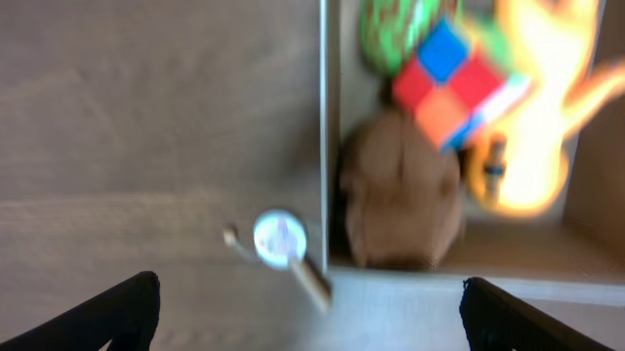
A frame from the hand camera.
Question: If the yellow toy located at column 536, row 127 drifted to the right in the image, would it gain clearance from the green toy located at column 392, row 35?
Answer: yes

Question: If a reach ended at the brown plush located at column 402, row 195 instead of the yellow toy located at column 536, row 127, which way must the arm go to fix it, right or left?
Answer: right

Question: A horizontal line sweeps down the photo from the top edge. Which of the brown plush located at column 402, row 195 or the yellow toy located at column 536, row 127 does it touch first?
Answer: the yellow toy

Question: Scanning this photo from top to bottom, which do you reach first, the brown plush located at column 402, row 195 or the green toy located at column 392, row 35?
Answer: the green toy

